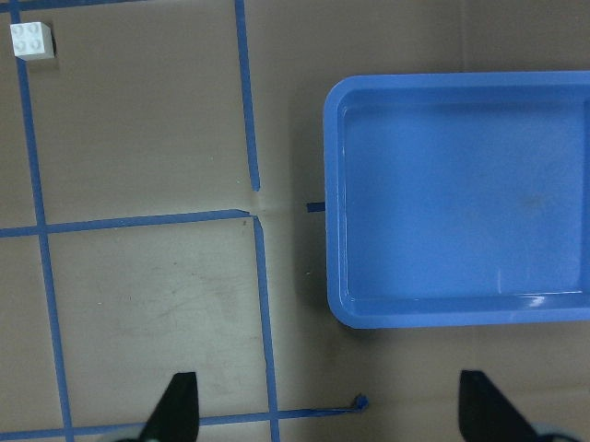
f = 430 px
I need the actual distance from point 249,307 to point 184,132, not the on-screen one.
A: 57 centimeters
B: 21 centimeters
C: 35 centimeters
Answer: B
What's the z-distance of point 328,125 from the camera?
A: 63 centimeters
B: 44 centimeters
Answer: B
Guess how far point 5,64 is from the lens.
A: 85 centimeters
B: 46 centimeters
Answer: B
Would you say point 256,364 sits under 100 centimeters away from the camera?
A: No
B: Yes
Answer: B
Along the viewing direction, how far away is point 19,309?
A: 84 centimeters
B: 49 centimeters
C: 145 centimeters
Answer: B
